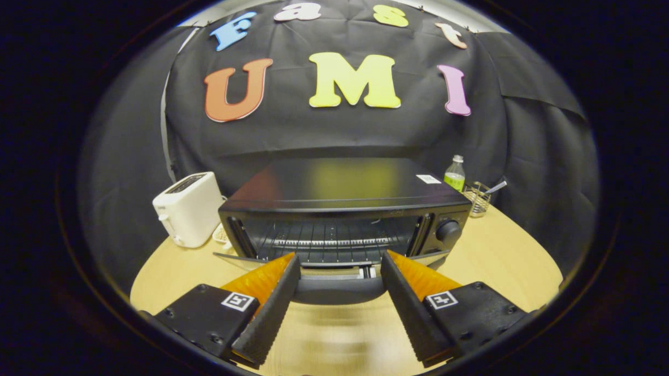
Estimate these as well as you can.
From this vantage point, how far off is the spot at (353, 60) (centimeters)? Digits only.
51.9
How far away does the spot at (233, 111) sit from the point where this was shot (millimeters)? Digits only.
540
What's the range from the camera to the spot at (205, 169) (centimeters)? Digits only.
60.5
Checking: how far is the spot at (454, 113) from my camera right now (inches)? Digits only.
22.3
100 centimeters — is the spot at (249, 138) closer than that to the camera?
yes
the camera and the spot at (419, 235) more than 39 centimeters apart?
no
